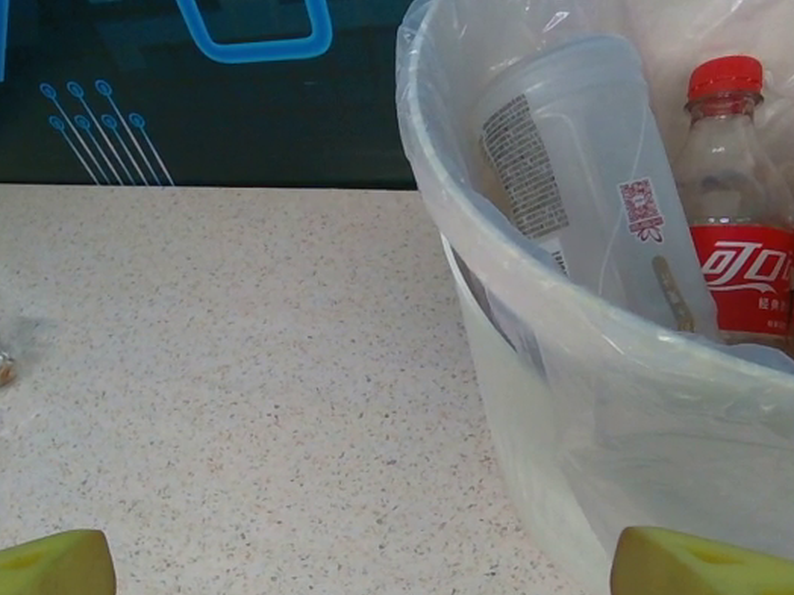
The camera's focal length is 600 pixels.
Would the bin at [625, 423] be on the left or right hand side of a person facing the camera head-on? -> left
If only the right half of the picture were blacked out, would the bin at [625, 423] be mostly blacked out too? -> yes
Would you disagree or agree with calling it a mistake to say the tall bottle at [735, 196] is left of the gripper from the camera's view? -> agree
